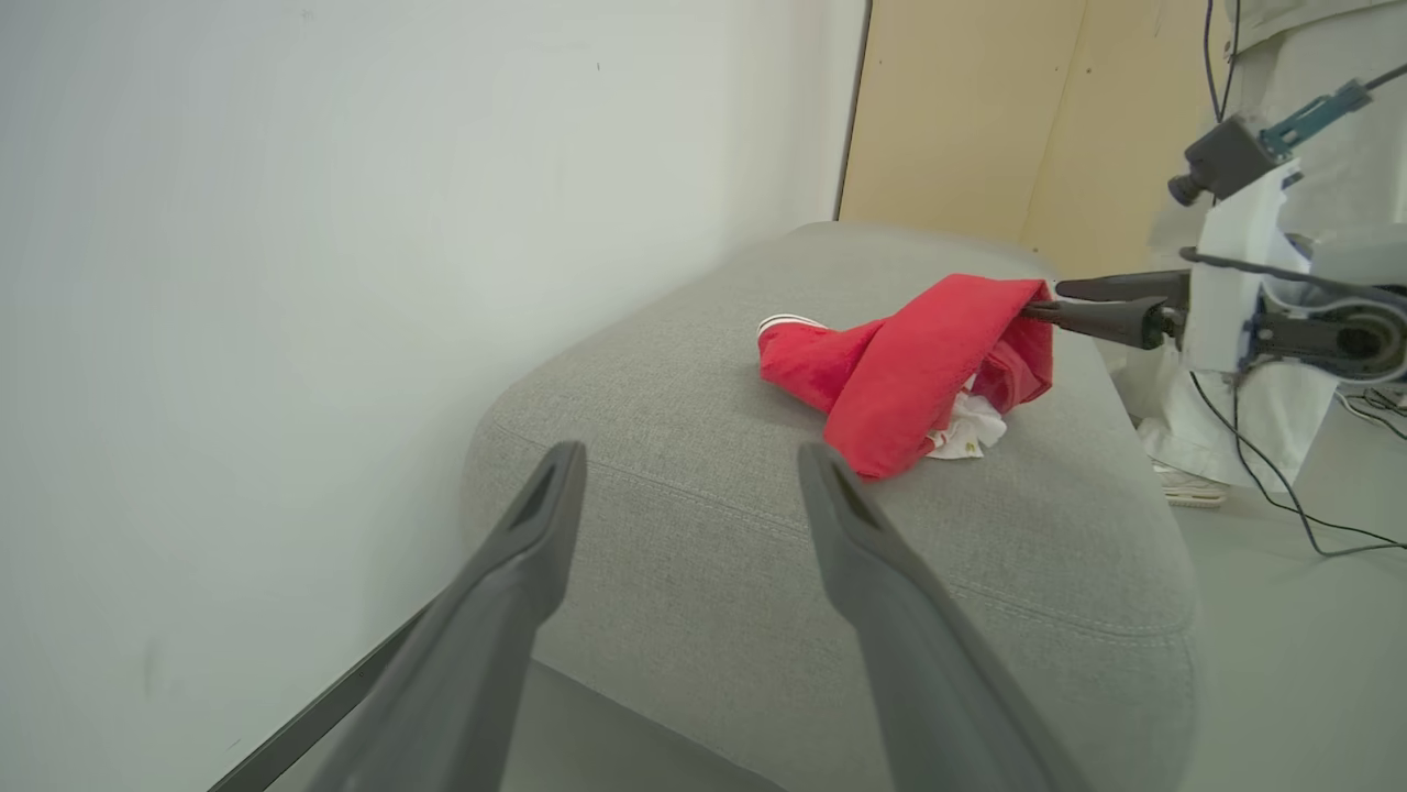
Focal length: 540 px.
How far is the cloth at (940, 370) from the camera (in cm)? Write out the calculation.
True span ≈ 16.7 cm
Endpoints: (806, 403), (1050, 345)
Span in the image = sqrt((1050 - 806)^2 + (403 - 345)^2) = 251 px
Distance = focal length * true span / span in the image = 540 * 16.7 / 251 = 35.9 cm
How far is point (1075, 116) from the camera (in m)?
1.277
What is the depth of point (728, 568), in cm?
33.2
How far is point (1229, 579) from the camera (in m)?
0.674
